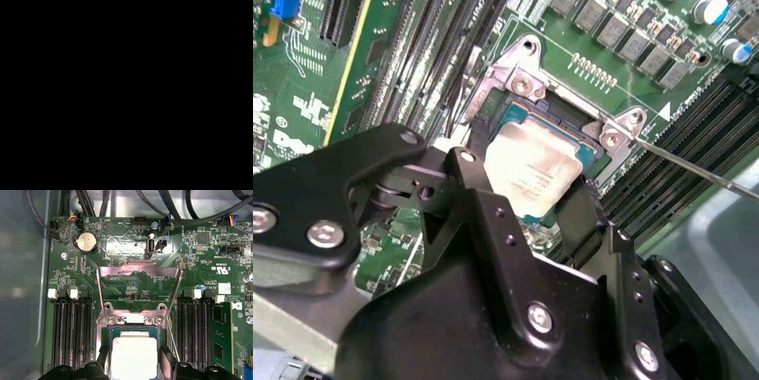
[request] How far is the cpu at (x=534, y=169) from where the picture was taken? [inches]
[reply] About 5.6 inches
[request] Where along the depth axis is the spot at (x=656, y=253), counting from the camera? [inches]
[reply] About 7.0 inches
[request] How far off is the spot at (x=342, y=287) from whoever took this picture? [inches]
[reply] About 2.5 inches
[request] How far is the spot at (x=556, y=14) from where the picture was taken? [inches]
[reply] About 4.6 inches
